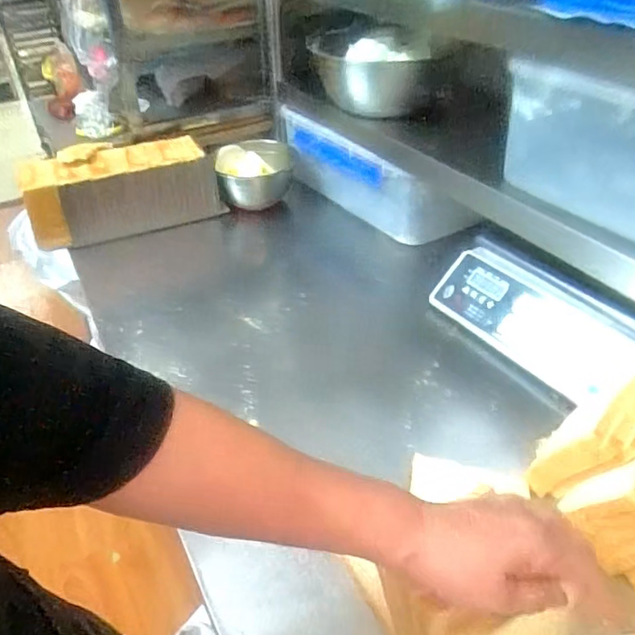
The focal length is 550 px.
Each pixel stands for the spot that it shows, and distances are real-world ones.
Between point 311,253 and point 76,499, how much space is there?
2.376 ft

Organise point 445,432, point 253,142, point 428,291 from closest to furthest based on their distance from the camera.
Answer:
point 445,432
point 428,291
point 253,142

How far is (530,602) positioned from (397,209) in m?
0.685

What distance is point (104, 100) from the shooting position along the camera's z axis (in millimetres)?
1080

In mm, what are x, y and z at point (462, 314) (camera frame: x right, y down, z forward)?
(205, -5, 802)

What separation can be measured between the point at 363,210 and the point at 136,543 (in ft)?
3.263

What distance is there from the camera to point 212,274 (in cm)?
96.6

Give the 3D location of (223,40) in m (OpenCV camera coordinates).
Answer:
(-0.192, -0.562, 1.114)

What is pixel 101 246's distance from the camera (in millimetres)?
975

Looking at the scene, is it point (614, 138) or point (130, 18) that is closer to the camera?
point (614, 138)

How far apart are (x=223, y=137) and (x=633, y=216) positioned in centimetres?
81.7

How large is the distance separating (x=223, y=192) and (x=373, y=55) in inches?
13.88

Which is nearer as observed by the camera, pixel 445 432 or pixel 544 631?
pixel 544 631

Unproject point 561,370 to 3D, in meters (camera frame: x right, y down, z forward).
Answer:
(0.304, 0.066, 0.713)

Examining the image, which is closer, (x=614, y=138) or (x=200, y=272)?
(x=614, y=138)

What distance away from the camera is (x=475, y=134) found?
2.939 ft

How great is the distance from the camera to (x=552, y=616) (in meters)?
0.431

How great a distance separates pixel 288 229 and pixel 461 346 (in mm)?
426

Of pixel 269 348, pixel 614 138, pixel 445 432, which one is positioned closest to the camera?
pixel 614 138

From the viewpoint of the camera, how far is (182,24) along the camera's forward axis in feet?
3.324

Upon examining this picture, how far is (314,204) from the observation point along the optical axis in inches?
42.48

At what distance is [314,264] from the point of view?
967 mm

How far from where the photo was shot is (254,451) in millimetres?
329
